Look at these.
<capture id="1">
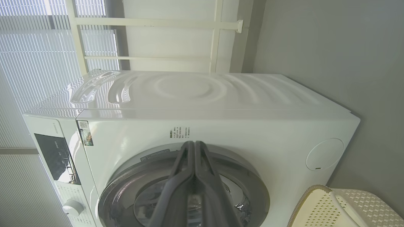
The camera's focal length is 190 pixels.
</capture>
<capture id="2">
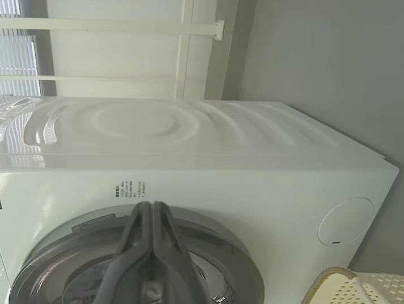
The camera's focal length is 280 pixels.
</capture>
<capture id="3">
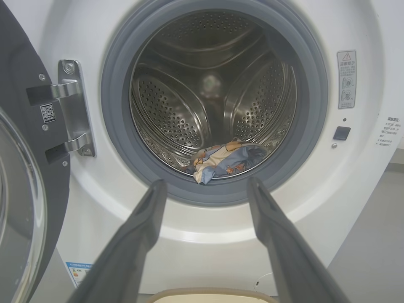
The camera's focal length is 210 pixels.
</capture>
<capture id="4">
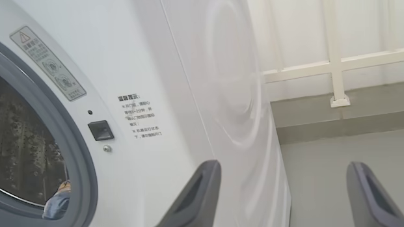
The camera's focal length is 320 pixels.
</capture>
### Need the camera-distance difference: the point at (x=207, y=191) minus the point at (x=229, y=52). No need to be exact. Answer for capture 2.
-0.7 metres.

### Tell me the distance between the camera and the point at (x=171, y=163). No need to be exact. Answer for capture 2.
0.4 metres.

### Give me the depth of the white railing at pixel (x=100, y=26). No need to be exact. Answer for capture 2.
1.2 metres.

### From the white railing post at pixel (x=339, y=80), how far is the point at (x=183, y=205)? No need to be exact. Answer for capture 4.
1.2 metres.

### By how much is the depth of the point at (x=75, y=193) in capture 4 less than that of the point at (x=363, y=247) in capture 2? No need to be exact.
0.2 metres.

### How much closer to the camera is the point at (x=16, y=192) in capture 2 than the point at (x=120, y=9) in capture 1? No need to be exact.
0.8 metres.

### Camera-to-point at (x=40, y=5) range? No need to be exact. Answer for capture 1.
1.2 metres.

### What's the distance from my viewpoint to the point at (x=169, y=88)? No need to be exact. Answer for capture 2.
1.4 metres.

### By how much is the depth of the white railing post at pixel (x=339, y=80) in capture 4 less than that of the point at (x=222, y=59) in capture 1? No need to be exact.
0.3 metres.

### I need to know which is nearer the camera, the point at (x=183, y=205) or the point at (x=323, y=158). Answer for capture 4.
The point at (x=183, y=205).

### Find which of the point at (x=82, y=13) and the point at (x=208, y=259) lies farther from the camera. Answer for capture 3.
The point at (x=208, y=259).

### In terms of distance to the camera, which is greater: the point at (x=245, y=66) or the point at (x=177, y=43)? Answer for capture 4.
The point at (x=245, y=66).

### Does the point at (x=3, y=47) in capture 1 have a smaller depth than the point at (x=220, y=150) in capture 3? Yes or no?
No.

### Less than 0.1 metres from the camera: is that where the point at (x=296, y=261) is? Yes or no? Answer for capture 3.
Yes.

